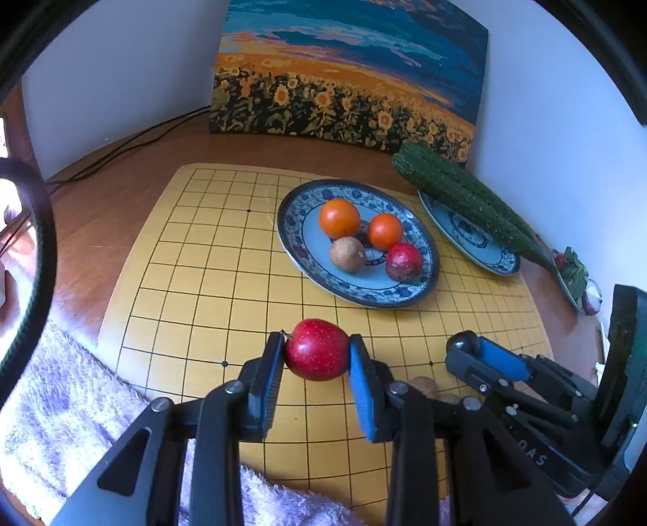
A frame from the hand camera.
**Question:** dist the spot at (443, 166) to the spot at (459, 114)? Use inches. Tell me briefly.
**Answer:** approx 8.5 inches

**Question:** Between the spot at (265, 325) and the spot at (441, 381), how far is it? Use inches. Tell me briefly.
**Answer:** Somewhere around 5.2 inches.

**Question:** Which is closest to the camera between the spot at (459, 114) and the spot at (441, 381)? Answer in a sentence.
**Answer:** I'd say the spot at (441, 381).

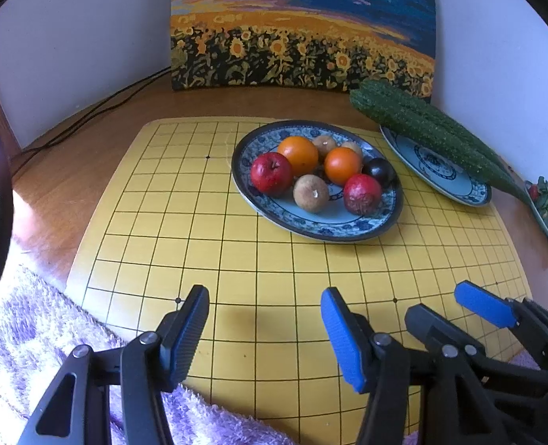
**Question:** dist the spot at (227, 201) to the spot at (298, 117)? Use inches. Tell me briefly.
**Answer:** approx 6.6 inches

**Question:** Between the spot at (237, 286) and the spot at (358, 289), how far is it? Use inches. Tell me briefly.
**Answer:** Somewhere around 3.1 inches.

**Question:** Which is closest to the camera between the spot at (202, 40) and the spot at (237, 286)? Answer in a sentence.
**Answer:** I'd say the spot at (237, 286).

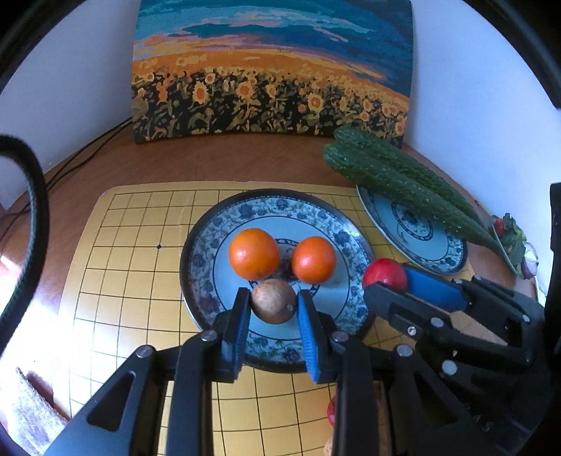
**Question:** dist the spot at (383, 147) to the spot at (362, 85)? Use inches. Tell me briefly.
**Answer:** approx 6.5 inches

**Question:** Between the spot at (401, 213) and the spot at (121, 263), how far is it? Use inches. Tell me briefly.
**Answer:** Somewhere around 11.5 inches.

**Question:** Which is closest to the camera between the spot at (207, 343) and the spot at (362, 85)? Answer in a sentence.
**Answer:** I'd say the spot at (207, 343).

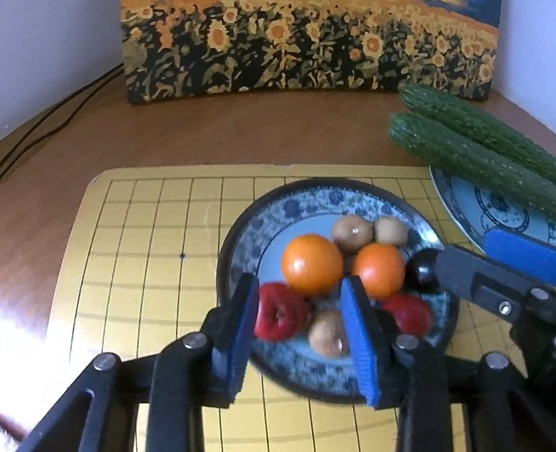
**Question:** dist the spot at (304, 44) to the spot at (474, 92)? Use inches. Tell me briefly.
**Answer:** approx 10.4 inches

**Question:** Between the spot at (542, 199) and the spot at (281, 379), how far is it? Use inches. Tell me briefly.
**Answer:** Somewhere around 9.5 inches.

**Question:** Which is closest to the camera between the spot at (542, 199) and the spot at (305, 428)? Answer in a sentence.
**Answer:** I'd say the spot at (305, 428).

